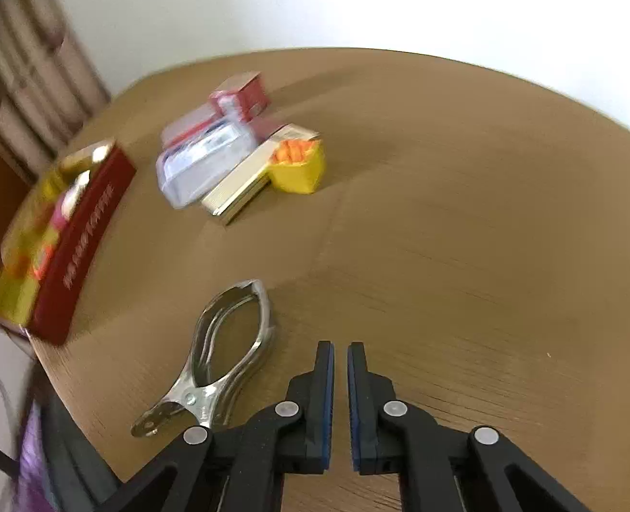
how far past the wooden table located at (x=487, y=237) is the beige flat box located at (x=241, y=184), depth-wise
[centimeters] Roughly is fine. 5
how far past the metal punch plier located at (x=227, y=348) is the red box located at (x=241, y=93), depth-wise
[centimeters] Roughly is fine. 9
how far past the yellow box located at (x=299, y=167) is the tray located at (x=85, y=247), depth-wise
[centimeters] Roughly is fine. 4
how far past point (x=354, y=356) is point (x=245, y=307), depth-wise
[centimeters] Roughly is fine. 8
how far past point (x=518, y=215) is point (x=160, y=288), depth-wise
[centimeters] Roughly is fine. 4
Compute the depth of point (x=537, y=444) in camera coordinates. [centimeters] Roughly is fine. 10
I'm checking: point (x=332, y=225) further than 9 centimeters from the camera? yes
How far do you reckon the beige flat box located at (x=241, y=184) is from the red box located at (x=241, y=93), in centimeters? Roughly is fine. 12
